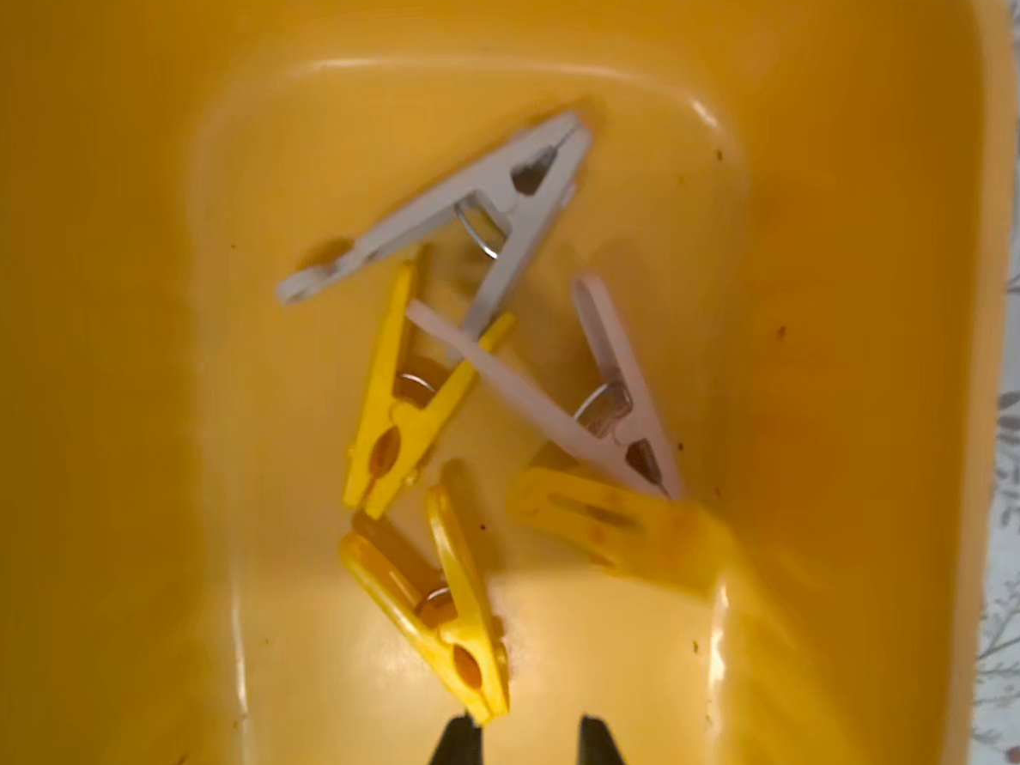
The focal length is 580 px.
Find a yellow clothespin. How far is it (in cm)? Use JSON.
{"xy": [398, 428], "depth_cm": 13.8}
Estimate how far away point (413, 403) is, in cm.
13.8
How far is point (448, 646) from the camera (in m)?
0.145
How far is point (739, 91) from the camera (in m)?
0.137
